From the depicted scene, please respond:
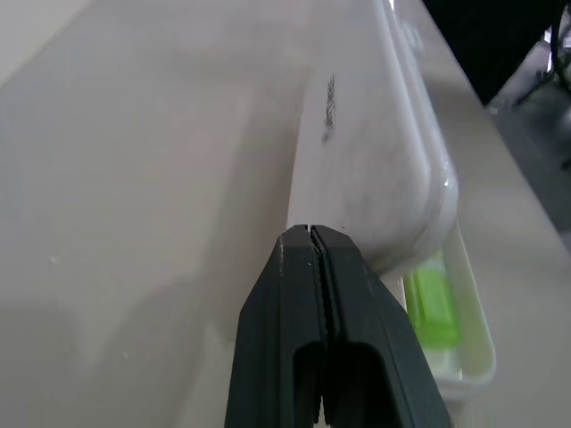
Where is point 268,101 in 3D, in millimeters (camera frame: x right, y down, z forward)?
(-12, -87, 268)

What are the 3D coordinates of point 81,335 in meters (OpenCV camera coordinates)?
(-0.079, 0.047, 0.136)

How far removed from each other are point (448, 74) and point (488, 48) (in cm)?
67.1

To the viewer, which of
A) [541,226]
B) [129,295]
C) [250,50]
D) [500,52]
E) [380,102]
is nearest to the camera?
[380,102]

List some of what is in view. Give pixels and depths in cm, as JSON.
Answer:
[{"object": "lid", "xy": [374, 152], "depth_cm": 10.7}]

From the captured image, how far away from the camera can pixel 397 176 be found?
0.093 meters

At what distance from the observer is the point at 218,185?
20.1cm

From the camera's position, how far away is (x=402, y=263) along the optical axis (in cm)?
8.8

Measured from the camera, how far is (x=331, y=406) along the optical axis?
6.6 cm

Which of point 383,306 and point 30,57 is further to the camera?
point 30,57

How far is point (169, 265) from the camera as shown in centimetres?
16.2

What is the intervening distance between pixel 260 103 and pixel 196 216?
0.120 m

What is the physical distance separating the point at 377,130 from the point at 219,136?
0.144 m

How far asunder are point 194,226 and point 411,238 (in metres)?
0.122

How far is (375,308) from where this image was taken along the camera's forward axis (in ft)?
0.211

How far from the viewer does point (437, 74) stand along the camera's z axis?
0.346 metres

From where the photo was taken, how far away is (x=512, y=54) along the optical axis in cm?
86.5

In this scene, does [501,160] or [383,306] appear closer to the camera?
[383,306]
